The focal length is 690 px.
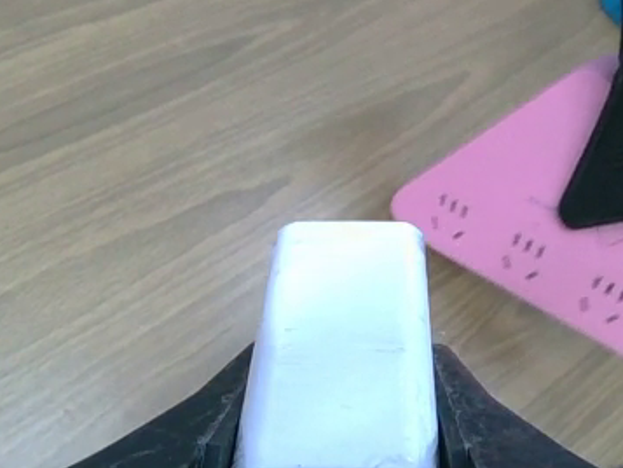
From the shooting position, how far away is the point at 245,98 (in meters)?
0.377

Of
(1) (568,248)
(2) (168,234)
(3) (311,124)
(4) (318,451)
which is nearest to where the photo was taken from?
(4) (318,451)

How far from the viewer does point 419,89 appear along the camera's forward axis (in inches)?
15.85

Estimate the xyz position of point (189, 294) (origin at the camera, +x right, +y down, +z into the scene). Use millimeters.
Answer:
(-59, 30, 340)

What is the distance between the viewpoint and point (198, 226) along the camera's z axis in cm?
35.1

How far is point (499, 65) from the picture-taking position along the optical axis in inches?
16.57

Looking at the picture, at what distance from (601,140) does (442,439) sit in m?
0.193

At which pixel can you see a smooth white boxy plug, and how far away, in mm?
(342, 348), 101 mm

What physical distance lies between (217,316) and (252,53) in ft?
0.485

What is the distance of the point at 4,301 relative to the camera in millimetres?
322

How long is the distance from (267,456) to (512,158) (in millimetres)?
234

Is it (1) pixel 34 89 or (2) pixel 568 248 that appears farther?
(1) pixel 34 89

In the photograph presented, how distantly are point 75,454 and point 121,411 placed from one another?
0.086ft

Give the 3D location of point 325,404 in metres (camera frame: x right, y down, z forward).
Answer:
(0.002, 0.024, 0.094)

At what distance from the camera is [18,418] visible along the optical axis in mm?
308

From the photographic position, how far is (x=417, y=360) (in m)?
0.099

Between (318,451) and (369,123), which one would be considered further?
(369,123)

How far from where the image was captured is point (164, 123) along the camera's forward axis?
364mm
